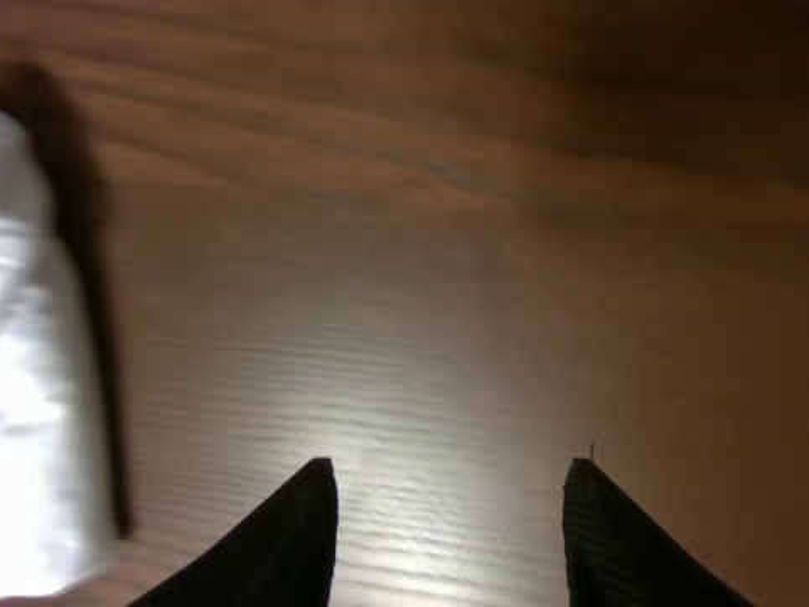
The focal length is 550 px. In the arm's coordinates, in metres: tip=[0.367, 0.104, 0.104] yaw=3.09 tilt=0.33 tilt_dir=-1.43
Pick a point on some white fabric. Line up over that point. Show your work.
White fabric: at (16, 530)
Spot straight below the gripper: (472, 362)
Gap right in the picture ≈ -0.186 m
Gap up in the picture ≈ -0.075 m
Picture right, in the arm's axes = (cos(yaw), sin(yaw)) = (cos(3.09), sin(3.09)) = (-0.999, 0.052)
Picture up, in the arm's axes = (-sin(yaw), cos(yaw)) = (-0.052, -0.999)
Move = gap right × picture right + gap up × picture up = -0.186 × (-0.999, 0.052) + (-0.075) × (-0.052, -0.999) = (0.190, 0.065) m
New position = tip + move = (0.367, 0.104) + (0.190, 0.065) = (0.557, 0.169) m
Distance to move = √(0.190² + 0.065²) = 0.201 m
Lined up before moving (within 0.02 m)? 0.201 ≥ 0.02, so no
